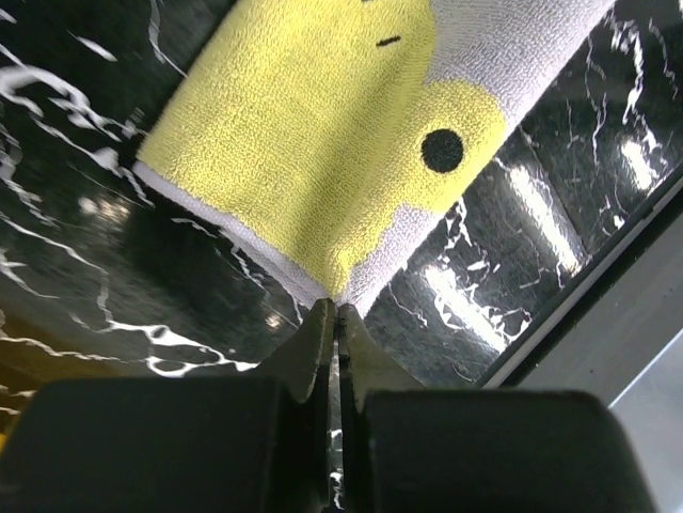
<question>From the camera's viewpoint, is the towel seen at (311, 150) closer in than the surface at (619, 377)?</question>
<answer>yes</answer>
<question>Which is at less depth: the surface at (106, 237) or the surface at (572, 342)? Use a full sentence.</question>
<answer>From the camera's viewpoint, the closer of the surface at (106, 237) and the surface at (572, 342) is the surface at (106, 237).</answer>
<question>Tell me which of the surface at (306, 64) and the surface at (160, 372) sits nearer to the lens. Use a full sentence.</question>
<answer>Comparing the surface at (306, 64) and the surface at (160, 372), the smaller distance from the camera belongs to the surface at (306, 64).</answer>
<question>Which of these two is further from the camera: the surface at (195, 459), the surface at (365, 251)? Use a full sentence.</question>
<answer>Of the two, the surface at (195, 459) and the surface at (365, 251), the farther is the surface at (365, 251).</answer>
